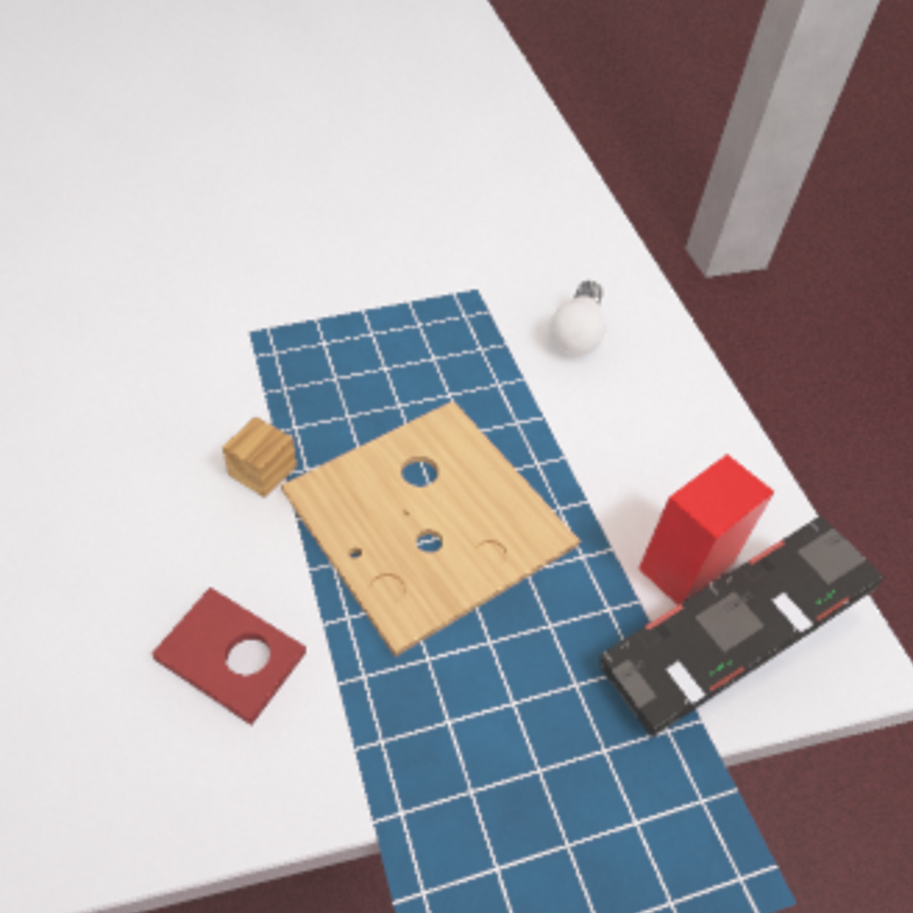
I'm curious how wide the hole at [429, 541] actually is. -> 2.1 cm
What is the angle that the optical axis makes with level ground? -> 52 degrees
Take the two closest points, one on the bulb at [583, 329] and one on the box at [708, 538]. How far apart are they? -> 18.8 cm
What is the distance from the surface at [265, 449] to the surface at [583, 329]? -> 30.4 cm
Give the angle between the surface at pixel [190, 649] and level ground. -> 0 degrees
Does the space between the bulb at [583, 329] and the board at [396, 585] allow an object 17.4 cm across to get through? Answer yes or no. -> No
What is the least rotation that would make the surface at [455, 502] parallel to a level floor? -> 0 degrees
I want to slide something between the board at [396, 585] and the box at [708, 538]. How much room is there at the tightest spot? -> 4.8 cm
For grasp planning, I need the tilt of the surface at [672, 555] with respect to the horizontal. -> 90 degrees
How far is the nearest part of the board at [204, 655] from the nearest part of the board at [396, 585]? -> 5.1 cm
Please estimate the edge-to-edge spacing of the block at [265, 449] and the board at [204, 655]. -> 9.1 cm
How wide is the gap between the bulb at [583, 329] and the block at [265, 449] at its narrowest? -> 26.4 cm
